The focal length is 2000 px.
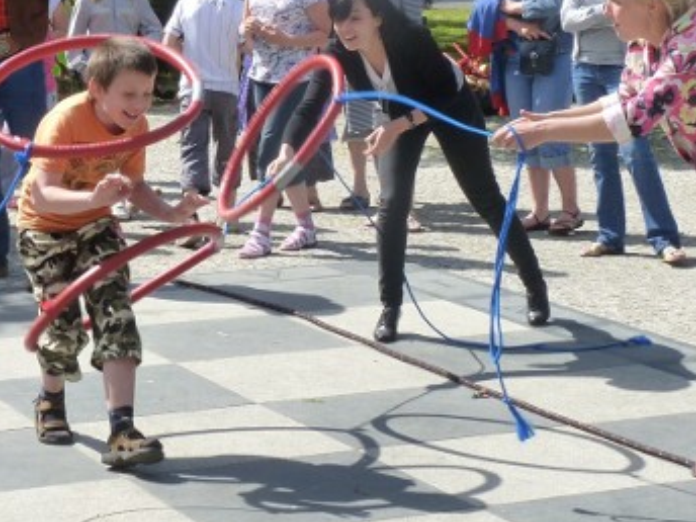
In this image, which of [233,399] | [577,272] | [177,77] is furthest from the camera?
[177,77]

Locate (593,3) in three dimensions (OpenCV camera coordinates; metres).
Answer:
(1.36, -1.42, 10.98)

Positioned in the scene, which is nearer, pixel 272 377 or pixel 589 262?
pixel 272 377

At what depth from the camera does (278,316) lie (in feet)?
31.5

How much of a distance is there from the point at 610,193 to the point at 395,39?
285cm

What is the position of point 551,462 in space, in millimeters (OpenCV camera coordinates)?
(706, 698, 6982)

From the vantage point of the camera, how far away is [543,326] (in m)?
9.31

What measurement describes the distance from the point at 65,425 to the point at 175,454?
1.43 feet

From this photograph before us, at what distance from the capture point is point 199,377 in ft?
27.4

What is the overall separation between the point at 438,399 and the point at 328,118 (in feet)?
4.99

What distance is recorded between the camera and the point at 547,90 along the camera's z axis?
38.8 feet

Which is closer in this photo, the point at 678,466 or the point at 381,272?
the point at 678,466

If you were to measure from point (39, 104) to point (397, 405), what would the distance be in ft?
12.1

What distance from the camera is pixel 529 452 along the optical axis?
7.12 meters

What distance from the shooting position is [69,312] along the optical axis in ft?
23.4

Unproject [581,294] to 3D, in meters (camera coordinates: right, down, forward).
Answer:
(1.19, 0.17, 10.18)

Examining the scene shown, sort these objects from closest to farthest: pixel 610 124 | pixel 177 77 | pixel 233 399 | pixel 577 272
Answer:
pixel 610 124, pixel 233 399, pixel 577 272, pixel 177 77

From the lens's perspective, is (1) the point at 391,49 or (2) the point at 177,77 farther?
(2) the point at 177,77

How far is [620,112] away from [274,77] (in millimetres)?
5821

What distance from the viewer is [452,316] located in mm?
9536

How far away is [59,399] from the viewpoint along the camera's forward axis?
7298mm

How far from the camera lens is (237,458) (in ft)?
23.2

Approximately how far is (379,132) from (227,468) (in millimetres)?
1931
